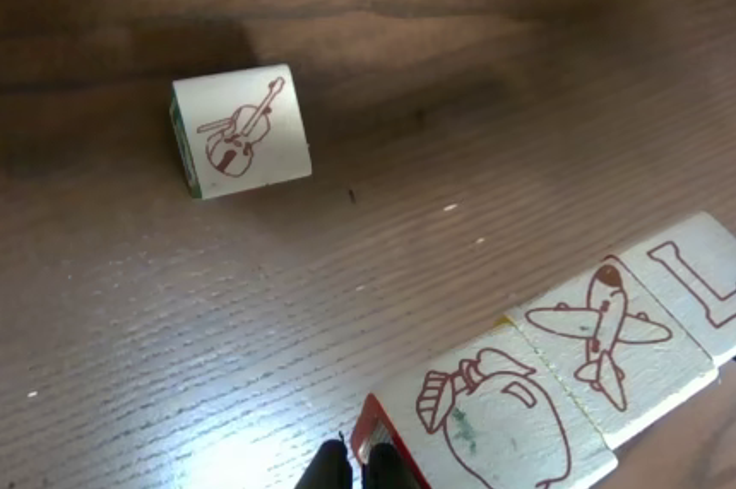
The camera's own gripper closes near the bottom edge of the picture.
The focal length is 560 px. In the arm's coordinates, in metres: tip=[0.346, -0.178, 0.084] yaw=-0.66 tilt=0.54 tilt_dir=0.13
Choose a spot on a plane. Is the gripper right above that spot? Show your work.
Plane: pixel (601, 324)
Where the gripper would land: (244, 356)
Error right in the picture ≈ 0.045 m
Error up in the picture ≈ 0.025 m
Picture right, in the arm's axes = (cos(yaw), sin(yaw)) = (cos(-0.66), sin(-0.66)) = (0.790, -0.613)
Picture up, in the arm's axes = (-sin(yaw), cos(yaw)) = (0.613, 0.790)
Move = error right * picture right + error up * picture up = 0.045 * (0.790, -0.613) + 0.025 * (0.613, 0.790) = (0.051, -0.008) m
Goal = tip + move = (0.346, -0.178) + (0.051, -0.008) = (0.397, -0.186) m
Length of the move = sqrt(0.051^2 + (-0.008)^2) = 0.052 m
Lined up (within 0.02 m)? 0.052 >= 0.02, so no
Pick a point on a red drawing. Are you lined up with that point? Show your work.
Red drawing: pixel (483, 404)
Where the gripper would land: (244, 356)
Error right in the picture ≈ 0.017 m
Error up in the picture ≈ 0.013 m (as if seen from straight overhead; perspective puts the point's pixel below the landing spot)
Picture right, in the arm's axes = (cos(yaw), sin(yaw)) = (cos(-0.66), sin(-0.66)) = (0.790, -0.613)
Picture up, in the arm's axes = (-sin(yaw), cos(yaw)) = (0.613, 0.790)
Move = error right * picture right + error up * picture up = 0.017 * (0.790, -0.613) + 0.013 * (0.613, 0.790) = (0.021, 0.000) m
Goal = tip + move = (0.346, -0.178) + (0.021, 0.000) = (0.367, -0.178) m
Length of the move = sqrt(0.021^2 + 0.000^2) = 0.021 m
Lined up (within 0.02 m)? 0.021 >= 0.02, so no
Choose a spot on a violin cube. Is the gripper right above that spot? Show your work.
Violin cube: pixel (237, 118)
Where the gripper would land: (244, 356)
Error right in the picture ≈ -0.008 m
Error up in the picture ≈ 0.069 m
Picture right, in the arm's axes = (cos(yaw), sin(yaw)) = (cos(-0.66), sin(-0.66)) = (0.790, -0.613)
Picture up, in the arm's axes = (-sin(yaw), cos(yaw)) = (0.613, 0.790)
Move = error right * picture right + error up * picture up = -0.008 * (0.790, -0.613) + 0.069 * (0.613, 0.790) = (0.036, 0.059) m
Goal = tip + move = (0.346, -0.178) + (0.036, 0.059) = (0.382, -0.119) m
Length of the move = sqrt(0.036^2 + 0.059^2) = 0.069 m
Lined up (within 0.02 m)? 0.069 >= 0.02, so no
